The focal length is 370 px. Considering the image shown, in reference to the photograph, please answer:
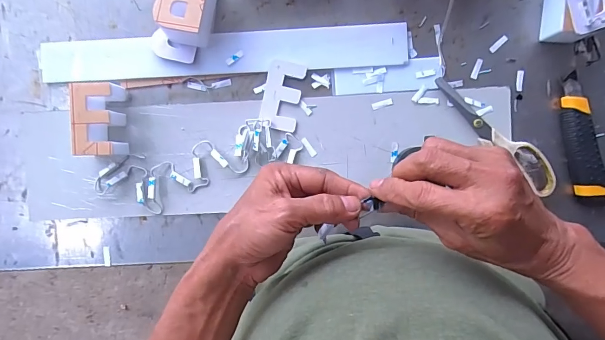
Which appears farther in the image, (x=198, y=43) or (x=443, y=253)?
(x=198, y=43)

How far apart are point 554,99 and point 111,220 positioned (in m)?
0.58

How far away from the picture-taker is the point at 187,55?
0.45 meters

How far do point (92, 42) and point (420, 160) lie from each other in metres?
0.42

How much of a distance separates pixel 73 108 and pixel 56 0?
0.514 ft

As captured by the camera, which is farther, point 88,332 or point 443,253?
point 88,332

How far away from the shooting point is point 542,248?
0.840 feet

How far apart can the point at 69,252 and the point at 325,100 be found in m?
0.38

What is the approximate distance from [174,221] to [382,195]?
0.982ft

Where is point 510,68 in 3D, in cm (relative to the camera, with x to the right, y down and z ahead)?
(25.8, -12.5, 45.3)

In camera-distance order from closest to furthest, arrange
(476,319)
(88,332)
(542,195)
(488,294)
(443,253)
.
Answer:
(476,319), (488,294), (443,253), (542,195), (88,332)

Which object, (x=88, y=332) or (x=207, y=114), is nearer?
(x=207, y=114)

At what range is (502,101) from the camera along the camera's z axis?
45.3cm

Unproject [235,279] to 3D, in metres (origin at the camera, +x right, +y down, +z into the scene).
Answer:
(-0.052, 0.085, 0.285)

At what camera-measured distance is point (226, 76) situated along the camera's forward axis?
459mm

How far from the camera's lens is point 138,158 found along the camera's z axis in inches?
18.19

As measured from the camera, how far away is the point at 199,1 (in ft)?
1.36

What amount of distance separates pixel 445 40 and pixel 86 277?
1.33 metres

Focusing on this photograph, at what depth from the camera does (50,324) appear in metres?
1.26

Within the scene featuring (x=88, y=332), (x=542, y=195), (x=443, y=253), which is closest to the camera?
(x=443, y=253)

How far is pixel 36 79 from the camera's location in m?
0.47

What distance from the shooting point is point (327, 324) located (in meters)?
0.25

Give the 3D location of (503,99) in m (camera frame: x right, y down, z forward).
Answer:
(0.248, -0.087, 0.452)
